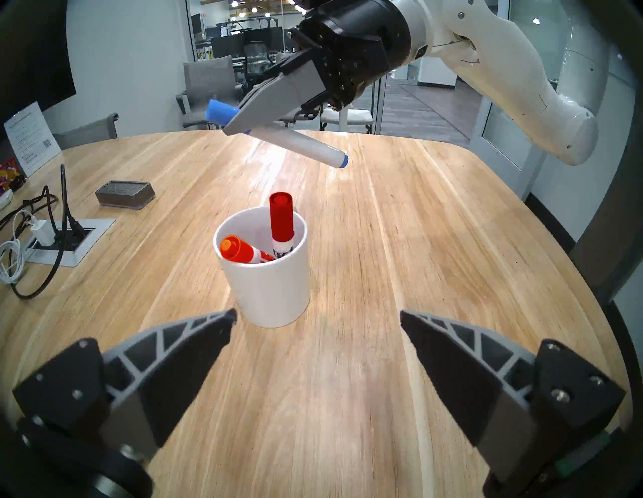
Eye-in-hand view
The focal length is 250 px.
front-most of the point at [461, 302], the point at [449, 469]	the point at [449, 469]
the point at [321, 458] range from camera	16.6 centimeters
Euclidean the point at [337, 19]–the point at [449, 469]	36.1 centimeters
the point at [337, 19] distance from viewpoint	16.2 centimeters
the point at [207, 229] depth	37.1 centimeters
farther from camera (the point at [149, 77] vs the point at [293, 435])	the point at [149, 77]
